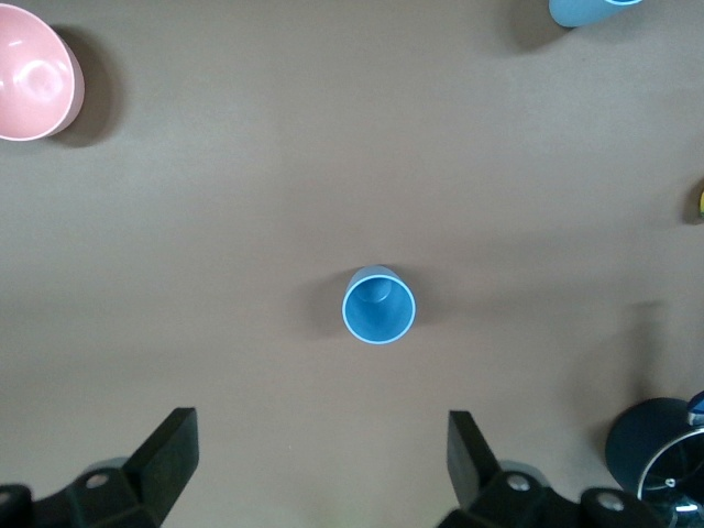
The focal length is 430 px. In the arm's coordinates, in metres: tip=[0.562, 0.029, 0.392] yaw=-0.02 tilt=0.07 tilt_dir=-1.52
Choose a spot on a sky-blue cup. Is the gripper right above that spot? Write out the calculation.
Sky-blue cup: pixel (377, 303)
Spot straight below the gripper: (341, 255)
Offset right in the image ≈ 0.045 m
Offset up in the image ≈ -0.062 m
Image right, in the arm's axes = (cos(yaw), sin(yaw)) = (cos(-0.02), sin(-0.02)) = (1.000, -0.020)
Image up, in the arm's axes = (-sin(yaw), cos(yaw)) = (0.020, 1.000)
Move = offset right · image right + offset up · image up = 0.045 · (1.000, -0.020) + (-0.062) · (0.020, 1.000) = (0.044, -0.063) m
Goal = tip + move = (0.562, 0.029) + (0.044, -0.063) = (0.606, -0.034) m
Distance to move = √(0.044² + (-0.063)²) = 0.077 m
Lined up (within 0.02 m)? 0.077 ≥ 0.02, so no
